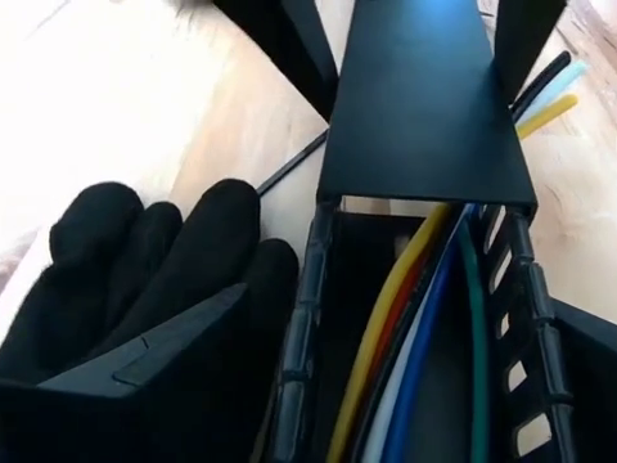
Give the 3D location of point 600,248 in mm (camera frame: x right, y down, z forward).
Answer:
(102, 6, 135)

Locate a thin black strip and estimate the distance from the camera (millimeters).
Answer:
(288, 167), 175 millimeters

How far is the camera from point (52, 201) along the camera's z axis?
176 mm

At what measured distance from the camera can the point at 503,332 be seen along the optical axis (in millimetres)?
99

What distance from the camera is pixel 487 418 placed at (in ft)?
0.311

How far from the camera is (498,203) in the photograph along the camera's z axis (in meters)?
0.088

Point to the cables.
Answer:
(420, 337)

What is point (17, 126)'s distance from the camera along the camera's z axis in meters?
0.212

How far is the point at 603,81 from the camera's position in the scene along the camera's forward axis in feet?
0.639

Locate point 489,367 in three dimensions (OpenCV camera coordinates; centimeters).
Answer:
(4.5, 3.4, 9.9)

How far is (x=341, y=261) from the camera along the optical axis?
139 mm

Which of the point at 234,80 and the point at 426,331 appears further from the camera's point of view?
the point at 234,80

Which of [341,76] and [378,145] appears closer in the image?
[378,145]

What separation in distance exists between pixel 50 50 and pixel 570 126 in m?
0.286

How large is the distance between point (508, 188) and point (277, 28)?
0.068 metres

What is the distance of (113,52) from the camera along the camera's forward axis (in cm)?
25.2

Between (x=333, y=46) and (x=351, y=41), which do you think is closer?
(x=351, y=41)

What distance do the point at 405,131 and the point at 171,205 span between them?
8.7cm
